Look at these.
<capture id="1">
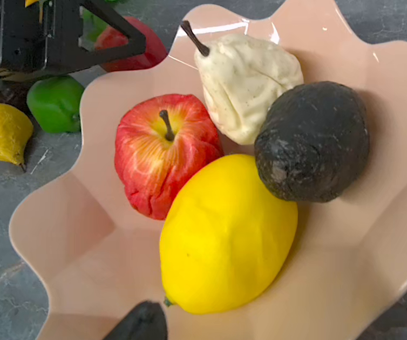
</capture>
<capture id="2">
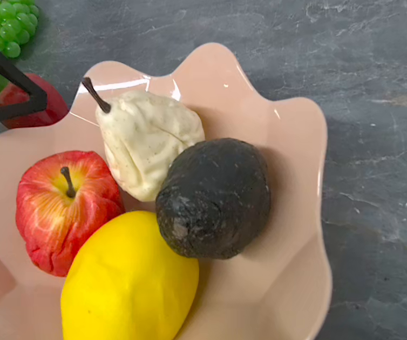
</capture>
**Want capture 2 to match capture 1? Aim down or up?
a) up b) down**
b

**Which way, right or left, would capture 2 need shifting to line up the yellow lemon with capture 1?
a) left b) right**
b

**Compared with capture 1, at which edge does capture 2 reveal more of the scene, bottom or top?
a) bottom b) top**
b

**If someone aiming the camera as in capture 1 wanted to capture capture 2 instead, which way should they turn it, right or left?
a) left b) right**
b

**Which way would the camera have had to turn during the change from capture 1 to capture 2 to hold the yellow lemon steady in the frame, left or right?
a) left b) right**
a

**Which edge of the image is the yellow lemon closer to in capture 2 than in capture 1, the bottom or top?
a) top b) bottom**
b

